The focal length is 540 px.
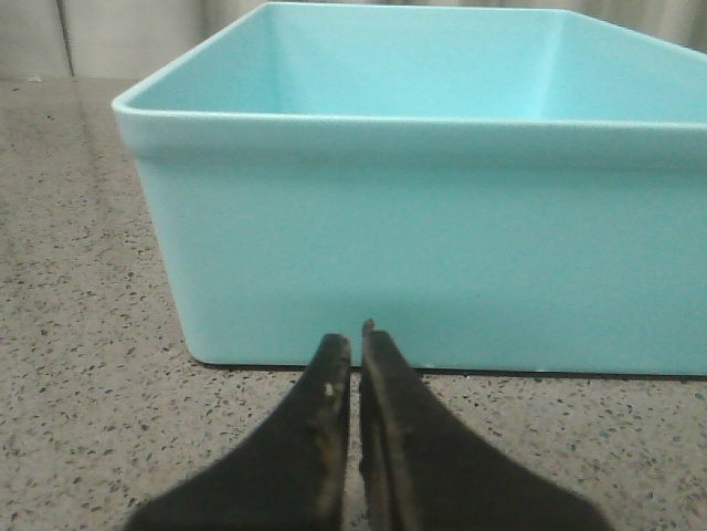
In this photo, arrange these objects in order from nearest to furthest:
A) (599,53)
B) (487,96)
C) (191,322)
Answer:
(191,322)
(599,53)
(487,96)

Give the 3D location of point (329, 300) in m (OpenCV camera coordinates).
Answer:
(-0.009, 0.020, 0.191)

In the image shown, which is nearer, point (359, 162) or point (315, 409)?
point (315, 409)

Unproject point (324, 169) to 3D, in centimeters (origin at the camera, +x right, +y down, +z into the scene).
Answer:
(-0.9, -2.2, 16.4)

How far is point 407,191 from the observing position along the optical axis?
0.551 feet

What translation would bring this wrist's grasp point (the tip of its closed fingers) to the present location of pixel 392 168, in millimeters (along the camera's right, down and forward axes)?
(12, -56, 48)

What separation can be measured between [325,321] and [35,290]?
0.493 feet

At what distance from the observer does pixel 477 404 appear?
0.20 metres

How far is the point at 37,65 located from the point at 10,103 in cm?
12.1

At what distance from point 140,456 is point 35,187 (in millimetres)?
252

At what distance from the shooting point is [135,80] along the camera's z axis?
617 millimetres

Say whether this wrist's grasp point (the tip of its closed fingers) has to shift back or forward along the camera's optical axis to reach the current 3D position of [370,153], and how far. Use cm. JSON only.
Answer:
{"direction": "forward", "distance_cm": 4.5}

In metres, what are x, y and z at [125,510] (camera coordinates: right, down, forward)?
(-0.067, 0.078, 0.161)

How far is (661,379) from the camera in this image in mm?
216

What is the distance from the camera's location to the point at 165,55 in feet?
2.00

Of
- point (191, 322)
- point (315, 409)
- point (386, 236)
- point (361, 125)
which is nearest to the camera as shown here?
point (315, 409)

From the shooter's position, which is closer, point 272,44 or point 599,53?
point 599,53

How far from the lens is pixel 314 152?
16.1cm

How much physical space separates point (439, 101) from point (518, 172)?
0.30m

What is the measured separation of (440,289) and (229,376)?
0.09 m

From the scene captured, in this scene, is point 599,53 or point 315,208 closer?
point 315,208

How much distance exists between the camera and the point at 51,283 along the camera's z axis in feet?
0.86

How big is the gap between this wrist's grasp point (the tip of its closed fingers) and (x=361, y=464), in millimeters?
66

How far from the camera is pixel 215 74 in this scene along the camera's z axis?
26.5cm

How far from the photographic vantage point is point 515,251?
180mm

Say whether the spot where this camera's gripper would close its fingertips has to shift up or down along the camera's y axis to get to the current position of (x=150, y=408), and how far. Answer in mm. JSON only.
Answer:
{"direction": "down", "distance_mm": 26}

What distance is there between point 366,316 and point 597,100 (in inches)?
9.97
